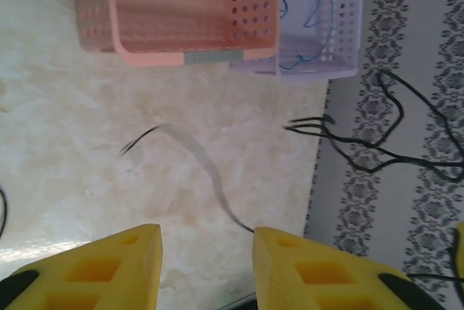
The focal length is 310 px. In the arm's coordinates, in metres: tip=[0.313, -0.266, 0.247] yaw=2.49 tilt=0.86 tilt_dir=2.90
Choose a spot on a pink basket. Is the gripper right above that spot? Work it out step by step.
Pink basket: at (100, 5)
Where the gripper would land: (1, 140)
Offset right in the image ≈ 0.059 m
Offset up in the image ≈ 0.104 m
Image right, in the arm's axes = (cos(yaw), sin(yaw)) = (cos(2.49), sin(2.49)) = (-0.795, 0.606)
Image up, in the arm's axes = (-sin(yaw), cos(yaw)) = (-0.606, -0.795)
Move = offset right · image right + offset up · image up = 0.059 · (-0.795, 0.606) + 0.104 · (-0.606, -0.795) = (-0.110, -0.047) m
Target = tip + move = (0.313, -0.266) + (-0.110, -0.047) = (0.203, -0.313) m
Distance to move = √((-0.110)² + (-0.047)²) = 0.120 m
Lined up (within 0.02 m)? 0.120 ≥ 0.02, so no
